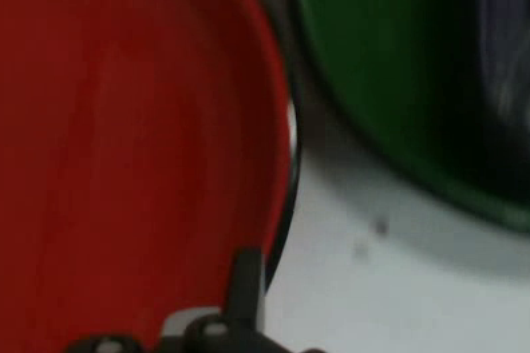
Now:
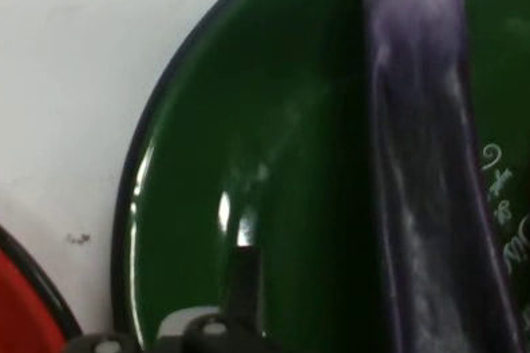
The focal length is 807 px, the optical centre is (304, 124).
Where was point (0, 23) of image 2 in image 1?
out of view
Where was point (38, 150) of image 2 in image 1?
out of view
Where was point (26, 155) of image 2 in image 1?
out of view
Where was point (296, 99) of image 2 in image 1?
out of view
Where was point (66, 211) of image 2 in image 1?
out of view
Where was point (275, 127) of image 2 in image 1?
out of view
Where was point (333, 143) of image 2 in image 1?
out of view
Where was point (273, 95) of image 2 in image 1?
out of view
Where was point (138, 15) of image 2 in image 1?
out of view
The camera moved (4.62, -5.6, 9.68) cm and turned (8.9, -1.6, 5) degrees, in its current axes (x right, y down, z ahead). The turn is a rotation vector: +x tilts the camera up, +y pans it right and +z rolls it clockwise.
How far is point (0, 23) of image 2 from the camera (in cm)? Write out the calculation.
Match in image 1: out of view, so can't triangulate
Estimated depth ~ 28.4 cm
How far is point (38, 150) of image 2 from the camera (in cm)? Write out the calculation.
Match in image 1: out of view, so can't triangulate
Estimated depth ~ 26.4 cm
